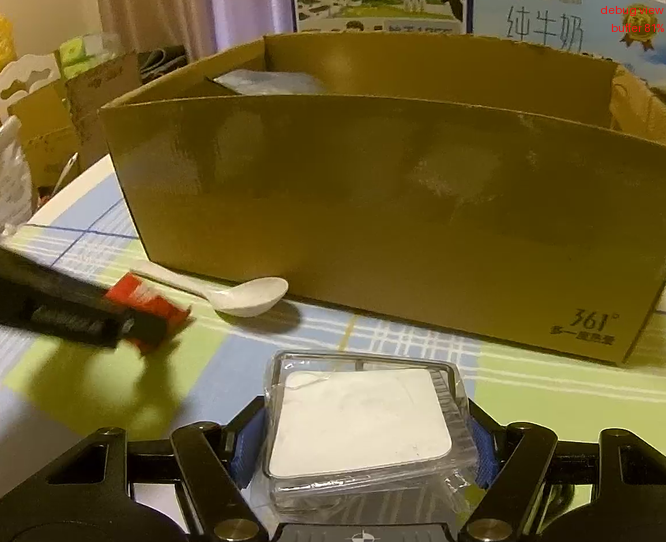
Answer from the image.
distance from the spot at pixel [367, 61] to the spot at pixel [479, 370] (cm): 28.8
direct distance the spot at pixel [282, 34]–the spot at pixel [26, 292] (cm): 34.7
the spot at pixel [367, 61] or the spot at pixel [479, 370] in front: spot at pixel [479, 370]
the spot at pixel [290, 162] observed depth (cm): 20.7
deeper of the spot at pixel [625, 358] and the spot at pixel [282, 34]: spot at pixel [282, 34]
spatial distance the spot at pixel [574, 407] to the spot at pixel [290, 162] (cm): 18.9
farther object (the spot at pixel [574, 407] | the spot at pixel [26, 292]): spot at pixel [574, 407]
